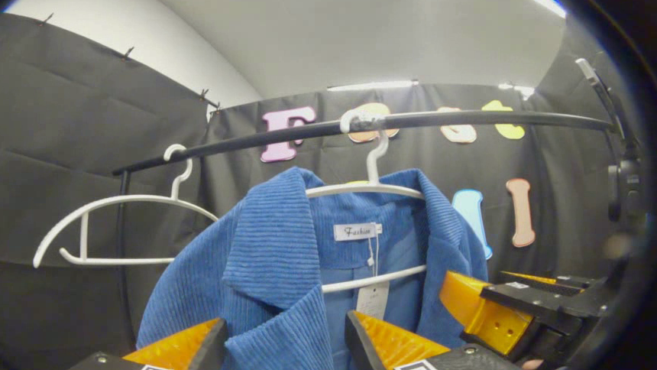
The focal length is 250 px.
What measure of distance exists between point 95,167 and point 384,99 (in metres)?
1.386

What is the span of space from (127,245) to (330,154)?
101.4 cm

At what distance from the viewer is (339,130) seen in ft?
0.901

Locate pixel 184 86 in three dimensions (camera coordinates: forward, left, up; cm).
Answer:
(122.4, 86.5, 73.3)

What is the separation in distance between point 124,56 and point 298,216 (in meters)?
1.483

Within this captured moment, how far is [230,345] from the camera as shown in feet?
0.348

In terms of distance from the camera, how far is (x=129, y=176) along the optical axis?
381 millimetres

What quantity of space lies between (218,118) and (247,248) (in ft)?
4.758

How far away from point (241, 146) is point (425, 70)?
9.022ft

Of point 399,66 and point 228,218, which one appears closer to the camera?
point 228,218

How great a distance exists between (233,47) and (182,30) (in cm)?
63.7

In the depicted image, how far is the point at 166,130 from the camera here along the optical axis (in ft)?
3.441

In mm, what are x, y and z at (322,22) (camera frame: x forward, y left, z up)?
(1784, -48, 1689)

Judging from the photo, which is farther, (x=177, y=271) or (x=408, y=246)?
(x=408, y=246)

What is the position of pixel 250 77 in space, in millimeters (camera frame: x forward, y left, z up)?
(2554, 859, 1476)

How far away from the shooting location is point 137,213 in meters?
0.810

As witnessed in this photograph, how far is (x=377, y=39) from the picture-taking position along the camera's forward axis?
196.7 centimetres

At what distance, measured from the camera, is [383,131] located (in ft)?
0.890

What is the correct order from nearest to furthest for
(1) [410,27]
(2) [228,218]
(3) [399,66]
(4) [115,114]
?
(2) [228,218] < (4) [115,114] < (1) [410,27] < (3) [399,66]

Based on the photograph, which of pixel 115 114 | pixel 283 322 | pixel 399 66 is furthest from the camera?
pixel 399 66

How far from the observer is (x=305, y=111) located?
121.1cm

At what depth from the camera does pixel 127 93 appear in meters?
0.831

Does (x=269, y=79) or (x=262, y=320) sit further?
(x=269, y=79)
